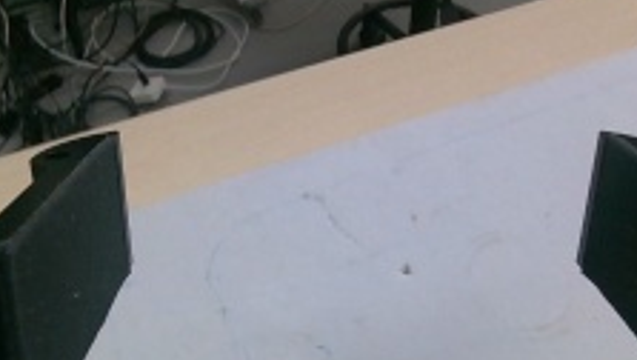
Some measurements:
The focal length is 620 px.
Query: Estimate the camera's range to the spot at pixel x=338, y=81. Reply in plain English.
Result: About 0.425m.
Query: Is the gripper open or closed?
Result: Open
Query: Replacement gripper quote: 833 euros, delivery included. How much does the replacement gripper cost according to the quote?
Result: The replacement gripper costs 833 euros.
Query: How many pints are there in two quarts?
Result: Four pints
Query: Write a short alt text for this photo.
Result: Two dark gripper fingers over a pale, marked work surface with a wooden edge and clutter on the floor beyond.
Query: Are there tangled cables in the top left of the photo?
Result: Yes, there are.
